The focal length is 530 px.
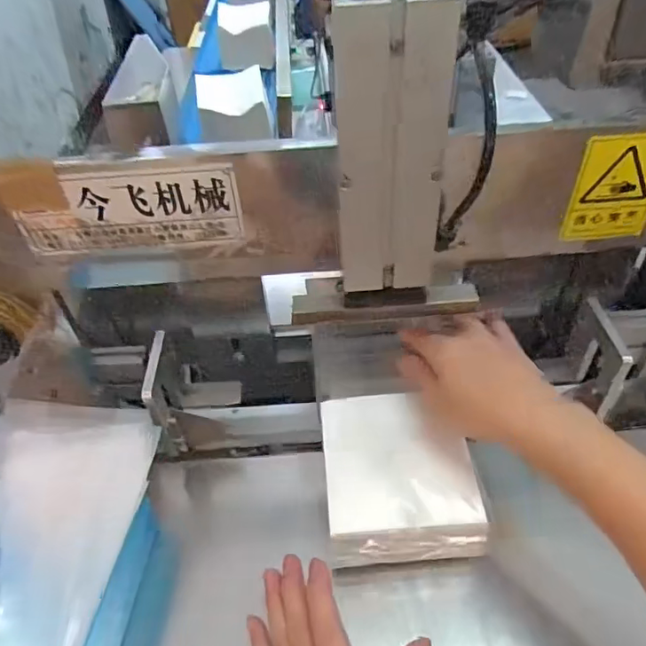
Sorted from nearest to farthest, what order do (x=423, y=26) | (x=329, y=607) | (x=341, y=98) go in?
(x=423, y=26)
(x=341, y=98)
(x=329, y=607)

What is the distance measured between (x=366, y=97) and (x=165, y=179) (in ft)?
0.454

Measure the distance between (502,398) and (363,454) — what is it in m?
0.119

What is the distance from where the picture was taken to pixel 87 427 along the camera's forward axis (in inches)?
16.30

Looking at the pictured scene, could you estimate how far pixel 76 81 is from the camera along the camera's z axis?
2.500m

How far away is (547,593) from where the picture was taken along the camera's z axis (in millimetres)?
516

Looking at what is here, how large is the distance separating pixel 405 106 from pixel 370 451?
0.257 metres

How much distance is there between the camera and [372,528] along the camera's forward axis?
382mm

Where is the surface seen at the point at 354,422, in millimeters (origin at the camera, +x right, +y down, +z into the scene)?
(26, 83, 440)

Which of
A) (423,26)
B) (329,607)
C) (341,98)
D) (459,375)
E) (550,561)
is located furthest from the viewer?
(550,561)

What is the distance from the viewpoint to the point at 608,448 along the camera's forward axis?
319mm

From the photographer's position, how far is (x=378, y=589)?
43.2cm

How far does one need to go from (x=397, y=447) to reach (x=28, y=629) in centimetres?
30.3

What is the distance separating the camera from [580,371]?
49.3 centimetres

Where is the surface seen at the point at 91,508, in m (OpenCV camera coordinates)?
(-0.170, 0.136, 0.392)

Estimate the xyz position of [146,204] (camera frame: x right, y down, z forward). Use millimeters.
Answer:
(-116, -78, 350)

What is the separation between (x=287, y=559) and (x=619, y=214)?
345 millimetres

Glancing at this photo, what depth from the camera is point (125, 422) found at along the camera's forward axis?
414 mm

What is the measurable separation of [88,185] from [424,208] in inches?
8.43

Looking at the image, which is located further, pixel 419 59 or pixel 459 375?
pixel 459 375

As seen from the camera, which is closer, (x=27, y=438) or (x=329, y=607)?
(x=329, y=607)

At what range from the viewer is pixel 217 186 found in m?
0.344

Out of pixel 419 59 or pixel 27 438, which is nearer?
pixel 419 59
